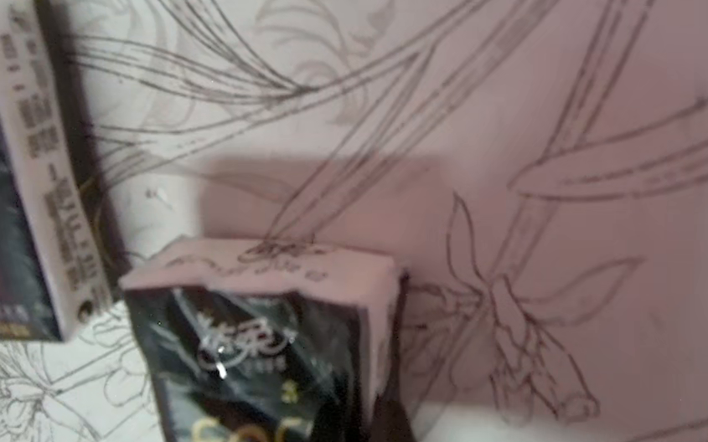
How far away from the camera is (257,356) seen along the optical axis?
0.094 m

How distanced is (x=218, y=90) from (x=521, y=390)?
73mm

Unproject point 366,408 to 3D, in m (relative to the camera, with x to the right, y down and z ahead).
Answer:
(0.002, 0.026, 0.091)

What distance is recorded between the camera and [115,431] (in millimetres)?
152

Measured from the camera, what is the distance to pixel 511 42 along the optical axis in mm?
81

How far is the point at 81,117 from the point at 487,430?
0.325ft

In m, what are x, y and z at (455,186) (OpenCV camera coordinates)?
(0.017, -0.006, 0.093)

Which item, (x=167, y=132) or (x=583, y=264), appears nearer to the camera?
(x=583, y=264)

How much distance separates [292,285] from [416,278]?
2.3cm

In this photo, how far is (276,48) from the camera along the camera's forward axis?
96 millimetres

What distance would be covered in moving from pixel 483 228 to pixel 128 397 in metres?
0.099

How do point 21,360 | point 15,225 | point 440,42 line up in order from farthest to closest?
point 21,360
point 15,225
point 440,42

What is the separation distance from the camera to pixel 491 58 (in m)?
0.083

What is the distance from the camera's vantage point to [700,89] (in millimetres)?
74

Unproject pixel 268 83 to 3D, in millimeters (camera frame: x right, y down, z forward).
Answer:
(-15, -24, 99)

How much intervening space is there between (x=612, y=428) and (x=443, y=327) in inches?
1.18

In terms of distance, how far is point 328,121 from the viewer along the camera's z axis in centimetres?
9.7

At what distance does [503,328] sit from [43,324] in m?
0.085

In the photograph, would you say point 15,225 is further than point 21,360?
No

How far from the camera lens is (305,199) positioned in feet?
0.344

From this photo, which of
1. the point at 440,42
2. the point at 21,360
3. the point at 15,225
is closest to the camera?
the point at 440,42

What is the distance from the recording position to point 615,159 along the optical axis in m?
0.082
